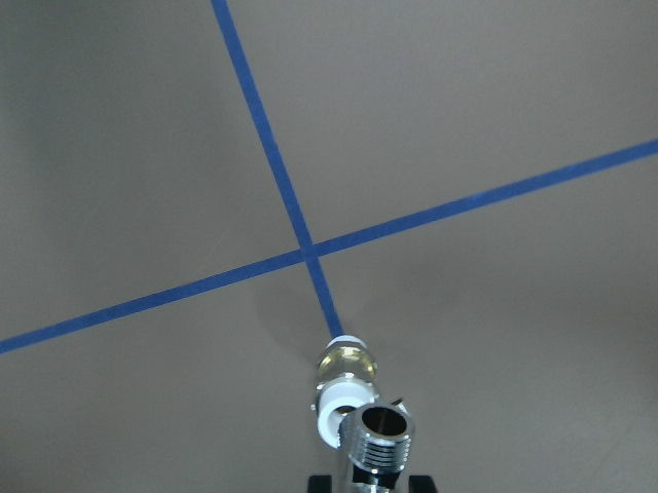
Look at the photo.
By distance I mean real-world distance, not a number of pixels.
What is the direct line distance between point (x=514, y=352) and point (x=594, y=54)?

Point (x=514, y=352) and point (x=594, y=54) are 20.4cm apart.

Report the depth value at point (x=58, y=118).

Relative to the camera, point (x=58, y=118) sits at a depth of 31.2cm.

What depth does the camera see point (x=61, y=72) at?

The estimated depth of point (x=61, y=72) from the camera is 30.6cm.

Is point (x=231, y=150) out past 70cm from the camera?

No

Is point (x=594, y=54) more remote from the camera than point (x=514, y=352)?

No

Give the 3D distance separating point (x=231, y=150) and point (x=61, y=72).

The real-world distance between point (x=231, y=150) and point (x=61, y=72) is approximately 12.0cm.

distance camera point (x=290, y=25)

In camera coordinates, point (x=290, y=25) has a depth of 29.6cm.

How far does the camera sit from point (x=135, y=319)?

As far as I can tell, point (x=135, y=319) is 34.1cm from the camera.

